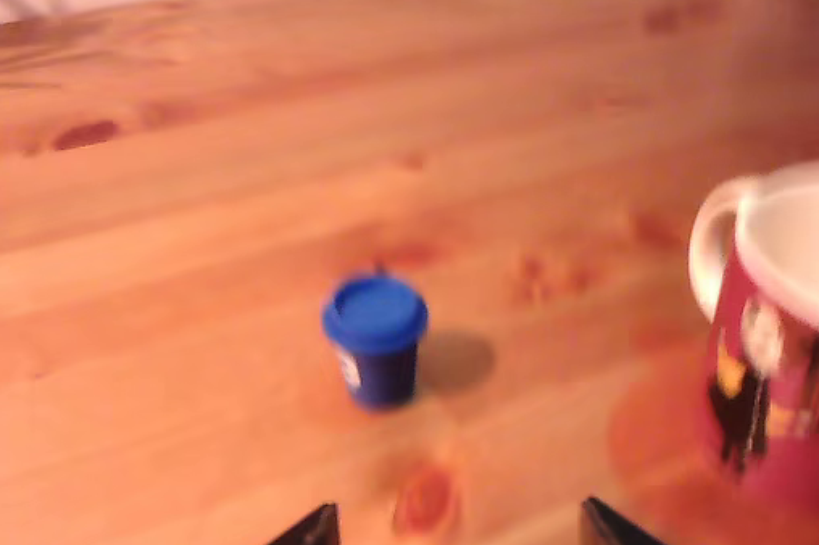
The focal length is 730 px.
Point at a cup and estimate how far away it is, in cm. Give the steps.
Location: (378, 316)
Edges: (359, 277), (407, 399)
Size in pixels = sqrt((407 - 359)^2 + (399 - 277)^2) = 131 px
Physical size: about 4.8 cm
Distance from the camera = focal length * physical size / size in pixels = 730 * 4.8 / 131 = 26.7 cm
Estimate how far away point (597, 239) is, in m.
0.345
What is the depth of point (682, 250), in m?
0.338
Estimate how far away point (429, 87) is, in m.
0.468
